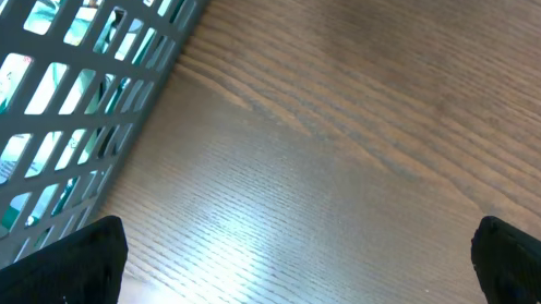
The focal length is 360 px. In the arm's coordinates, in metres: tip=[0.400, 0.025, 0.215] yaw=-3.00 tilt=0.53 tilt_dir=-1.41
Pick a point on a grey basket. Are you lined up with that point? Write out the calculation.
Grey basket: pixel (110, 64)
Spot straight below the gripper: (303, 166)
Gap right in the image ≈ -0.116 m
Gap up in the image ≈ 0.069 m
Image right, in the arm's axes = (cos(yaw), sin(yaw)) = (cos(-3.00), sin(-3.00)) = (-0.990, -0.141)
Image up, in the arm's axes = (-sin(yaw), cos(yaw)) = (0.141, -0.990)
Move = gap right × image right + gap up × image up = -0.116 × (-0.990, -0.141) + 0.069 × (0.141, -0.990) = (0.125, -0.052) m
New position = tip + move = (0.400, 0.025) + (0.125, -0.052) = (0.525, -0.027) m
Length of the move = √(0.125² + (-0.052)²) = 0.135 m
Lined up (within 0.02 m)? 0.135 ≥ 0.02, so no
